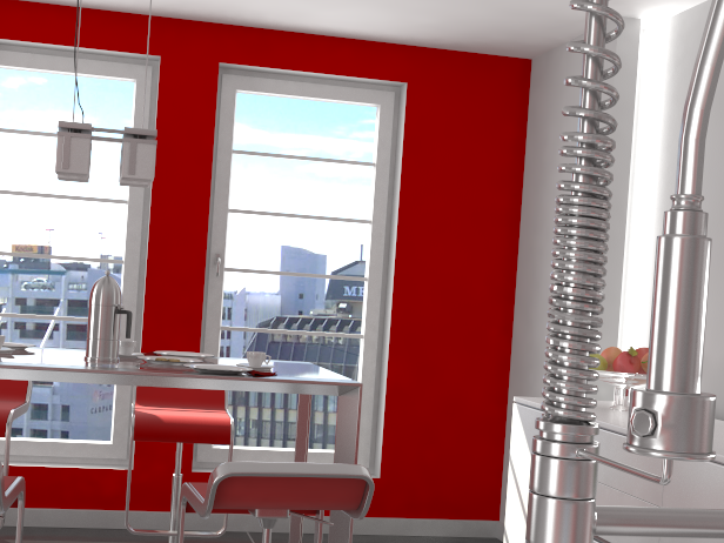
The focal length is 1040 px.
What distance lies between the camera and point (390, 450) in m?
5.54

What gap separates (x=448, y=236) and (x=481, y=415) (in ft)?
3.22

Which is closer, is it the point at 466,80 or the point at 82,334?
the point at 82,334

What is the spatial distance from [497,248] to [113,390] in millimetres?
2181

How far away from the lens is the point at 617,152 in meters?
4.83

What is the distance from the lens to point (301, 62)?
17.8 ft

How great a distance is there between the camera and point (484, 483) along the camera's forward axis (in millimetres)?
5675

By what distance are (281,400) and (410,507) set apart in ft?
2.95

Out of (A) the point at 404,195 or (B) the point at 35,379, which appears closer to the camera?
(B) the point at 35,379

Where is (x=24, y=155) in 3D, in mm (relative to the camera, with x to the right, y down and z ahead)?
(-1711, -587, 5198)

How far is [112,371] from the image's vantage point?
2924 millimetres

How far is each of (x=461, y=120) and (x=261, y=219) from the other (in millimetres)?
1194

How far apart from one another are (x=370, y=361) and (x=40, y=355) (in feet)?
8.55

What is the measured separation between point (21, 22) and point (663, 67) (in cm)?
306

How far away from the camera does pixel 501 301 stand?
18.7 feet

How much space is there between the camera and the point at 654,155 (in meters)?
4.85

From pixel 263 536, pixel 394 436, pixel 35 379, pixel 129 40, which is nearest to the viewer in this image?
pixel 263 536

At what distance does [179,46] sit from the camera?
5.28 metres

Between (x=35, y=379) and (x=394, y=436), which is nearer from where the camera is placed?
(x=35, y=379)

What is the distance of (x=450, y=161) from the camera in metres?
5.63

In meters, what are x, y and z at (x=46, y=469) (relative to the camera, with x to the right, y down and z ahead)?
(-1.58, 0.99, 5.09)

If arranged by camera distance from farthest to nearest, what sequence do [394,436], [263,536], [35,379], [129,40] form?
1. [394,436]
2. [129,40]
3. [35,379]
4. [263,536]

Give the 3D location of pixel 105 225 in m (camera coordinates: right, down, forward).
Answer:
(-1.32, -0.24, 5.30)
